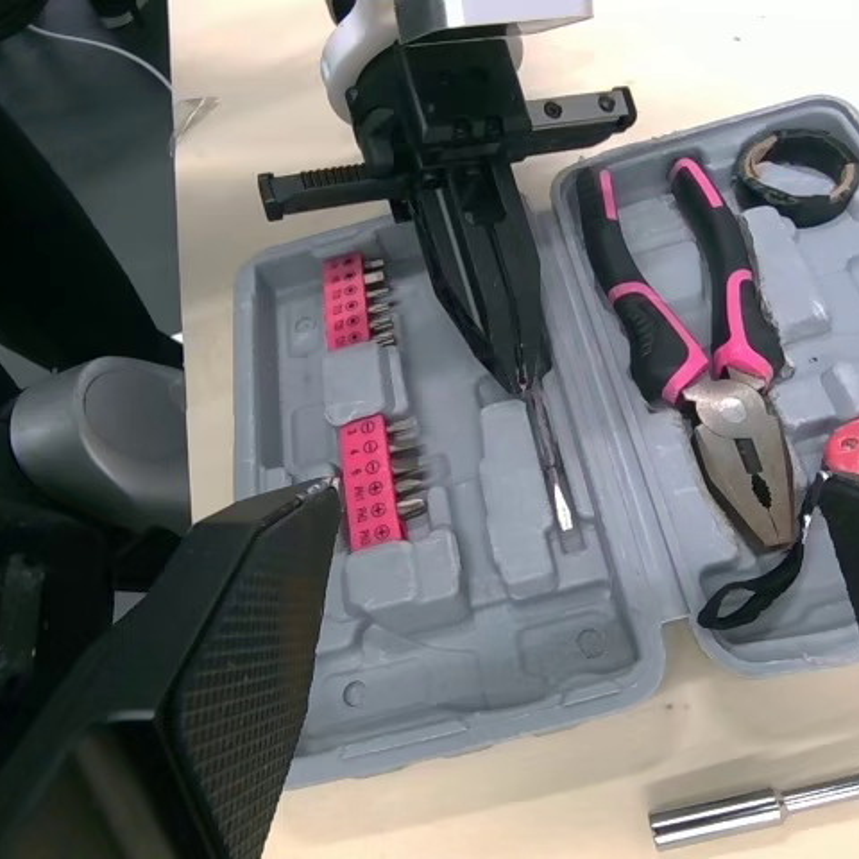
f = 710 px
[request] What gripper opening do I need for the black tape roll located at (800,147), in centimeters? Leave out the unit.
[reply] 4.4
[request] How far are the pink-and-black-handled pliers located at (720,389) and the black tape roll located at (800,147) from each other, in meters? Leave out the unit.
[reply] 0.117
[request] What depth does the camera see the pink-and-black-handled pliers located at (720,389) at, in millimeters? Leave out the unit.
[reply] 216
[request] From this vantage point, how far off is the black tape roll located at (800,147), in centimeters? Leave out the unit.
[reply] 26.5
